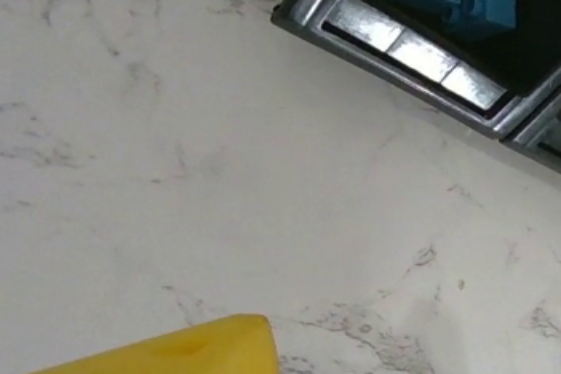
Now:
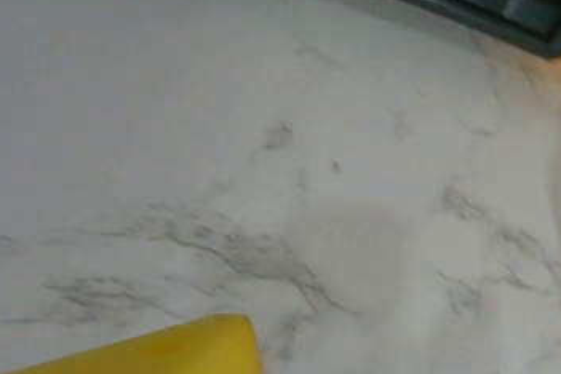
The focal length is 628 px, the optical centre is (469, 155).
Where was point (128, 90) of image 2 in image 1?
[335, 212]
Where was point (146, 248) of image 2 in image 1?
[328, 337]
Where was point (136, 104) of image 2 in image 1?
[338, 223]
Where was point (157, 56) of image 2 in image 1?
[357, 187]
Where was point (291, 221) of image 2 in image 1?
[425, 326]
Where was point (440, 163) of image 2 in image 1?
[535, 288]
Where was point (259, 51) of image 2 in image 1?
[424, 187]
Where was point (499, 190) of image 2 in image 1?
out of view
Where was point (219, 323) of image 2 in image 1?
on the gripper
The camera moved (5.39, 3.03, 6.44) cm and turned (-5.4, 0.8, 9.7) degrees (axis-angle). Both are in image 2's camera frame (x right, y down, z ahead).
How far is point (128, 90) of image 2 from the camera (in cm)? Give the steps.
In image 1: (335, 212)
Lens distortion: small
Corrected for the turn = (335, 212) rotated by (5.4, -0.8, -9.7) degrees = (333, 175)
Shift in x = 333 − 128 = 205 px
Pixels from centre = 333 − 469 = -136 px
Depth = (focal length × move right − pixels from centre × move ahead) ÷ shift = (628 × 5.39 − (-136) × 6.44) ÷ 205 = (3384.92 − (-875.84)) ÷ 205 = 4260.76 ÷ 205 = 20.8 cm
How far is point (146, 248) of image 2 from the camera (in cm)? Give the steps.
In image 1: (328, 337)
Lens distortion: small
Corrected for the turn = (328, 337) rotated by (5.4, -0.8, -9.7) degrees = (349, 296)
Shift in x = 349 − 146 = 203 px
Pixels from centre = 349 − 469 = -120 px
Depth = (focal length × move right − pixels from centre × move ahead) ÷ shift = (628 × 5.39 − (-120) × 6.44) ÷ 203 = (3384.92 − (-772.8)) ÷ 203 = 4157.72 ÷ 203 = 20.5 cm
